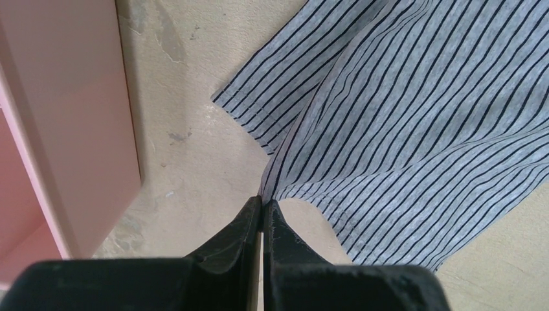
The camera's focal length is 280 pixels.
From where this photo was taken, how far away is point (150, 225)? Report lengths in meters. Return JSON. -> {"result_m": 0.244}
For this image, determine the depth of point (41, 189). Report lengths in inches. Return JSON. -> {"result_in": 4.7}
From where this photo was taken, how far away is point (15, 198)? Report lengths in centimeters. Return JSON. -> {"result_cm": 17.2}
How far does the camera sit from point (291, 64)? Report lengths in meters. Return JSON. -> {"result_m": 0.160}
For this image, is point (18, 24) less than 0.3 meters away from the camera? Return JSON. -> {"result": true}
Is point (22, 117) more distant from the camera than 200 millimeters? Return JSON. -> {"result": false}
